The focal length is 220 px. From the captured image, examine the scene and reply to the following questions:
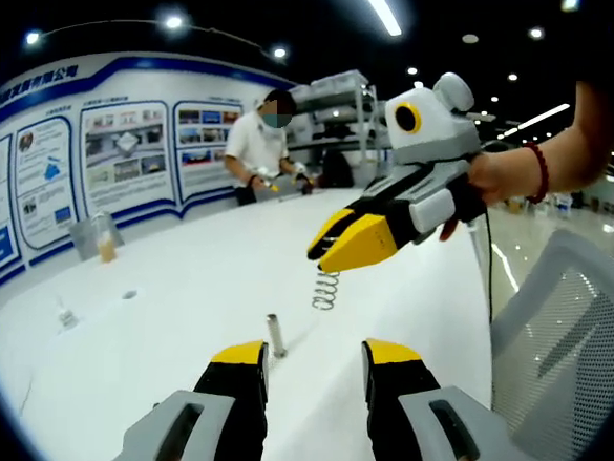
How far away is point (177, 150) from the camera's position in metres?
1.902

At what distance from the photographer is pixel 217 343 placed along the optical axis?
245mm

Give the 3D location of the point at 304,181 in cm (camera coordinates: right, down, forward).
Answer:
(-1.5, -35.5, 157.7)

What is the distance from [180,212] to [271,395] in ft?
7.551

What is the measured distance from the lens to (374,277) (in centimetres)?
38.2

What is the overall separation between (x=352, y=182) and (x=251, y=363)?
96.20 inches

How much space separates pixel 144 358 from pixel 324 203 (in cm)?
107.5

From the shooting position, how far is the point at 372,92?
7.366ft

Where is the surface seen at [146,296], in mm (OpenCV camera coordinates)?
(-330, 132, 354)

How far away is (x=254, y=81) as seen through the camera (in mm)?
2536

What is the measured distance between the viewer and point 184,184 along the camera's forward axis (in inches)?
80.40

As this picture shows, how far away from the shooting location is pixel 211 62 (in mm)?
1930

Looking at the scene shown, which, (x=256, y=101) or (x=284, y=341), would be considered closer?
(x=284, y=341)

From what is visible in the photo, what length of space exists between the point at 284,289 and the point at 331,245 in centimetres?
24.4

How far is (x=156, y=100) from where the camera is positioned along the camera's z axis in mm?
1556

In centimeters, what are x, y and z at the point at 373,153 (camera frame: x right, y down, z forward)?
(107.9, -126.5, 339.7)

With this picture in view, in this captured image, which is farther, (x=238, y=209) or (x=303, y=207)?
(x=238, y=209)

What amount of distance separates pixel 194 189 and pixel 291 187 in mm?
1185

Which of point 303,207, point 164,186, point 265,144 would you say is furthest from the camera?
point 164,186

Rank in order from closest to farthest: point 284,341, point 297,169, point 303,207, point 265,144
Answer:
point 284,341
point 303,207
point 265,144
point 297,169

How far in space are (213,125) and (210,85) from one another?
525 mm

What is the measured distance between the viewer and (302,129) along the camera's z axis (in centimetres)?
262.1

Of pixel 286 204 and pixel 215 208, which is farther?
pixel 215 208
